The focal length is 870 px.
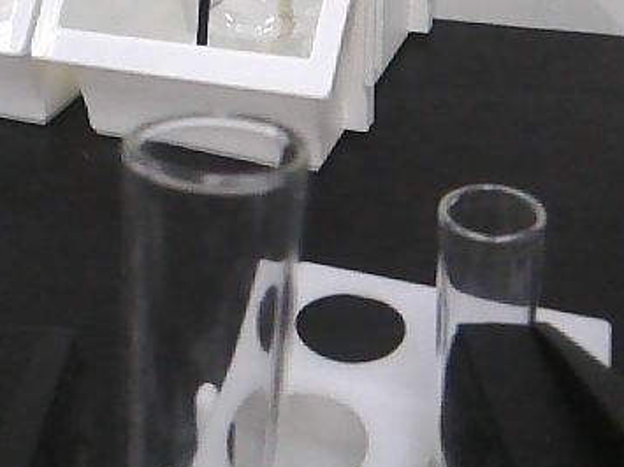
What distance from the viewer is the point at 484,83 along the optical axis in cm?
50.0

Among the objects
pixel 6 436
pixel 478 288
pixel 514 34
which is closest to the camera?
pixel 6 436

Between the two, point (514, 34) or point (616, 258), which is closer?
point (616, 258)

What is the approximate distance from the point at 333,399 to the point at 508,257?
49 millimetres

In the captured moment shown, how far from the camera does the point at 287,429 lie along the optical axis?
6.78 inches

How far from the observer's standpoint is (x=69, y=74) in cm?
47.3

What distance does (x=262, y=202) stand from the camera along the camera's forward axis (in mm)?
101

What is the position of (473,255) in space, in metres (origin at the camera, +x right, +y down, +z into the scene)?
(0.026, 0.003, 0.146)

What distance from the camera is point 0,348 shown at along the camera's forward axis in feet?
0.329

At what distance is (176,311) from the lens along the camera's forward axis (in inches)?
4.19

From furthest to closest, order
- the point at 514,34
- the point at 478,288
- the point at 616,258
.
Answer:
the point at 514,34
the point at 616,258
the point at 478,288

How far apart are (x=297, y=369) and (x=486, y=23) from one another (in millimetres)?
445

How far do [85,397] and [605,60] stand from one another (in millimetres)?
371

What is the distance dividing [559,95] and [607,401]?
0.419m

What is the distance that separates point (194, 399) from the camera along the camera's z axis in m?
0.113

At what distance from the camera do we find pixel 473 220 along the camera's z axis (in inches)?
5.78

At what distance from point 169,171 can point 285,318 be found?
3.5 cm

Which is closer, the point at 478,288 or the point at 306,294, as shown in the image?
the point at 478,288

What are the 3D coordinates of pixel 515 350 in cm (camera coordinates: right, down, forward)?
(2.5, 1.4, 10.9)

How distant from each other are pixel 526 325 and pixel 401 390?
6.1 cm

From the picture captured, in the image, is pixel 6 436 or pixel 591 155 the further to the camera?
pixel 591 155

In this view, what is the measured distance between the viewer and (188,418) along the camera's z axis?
0.115m

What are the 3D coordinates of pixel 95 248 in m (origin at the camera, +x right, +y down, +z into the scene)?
(-0.093, 0.007, 0.376)
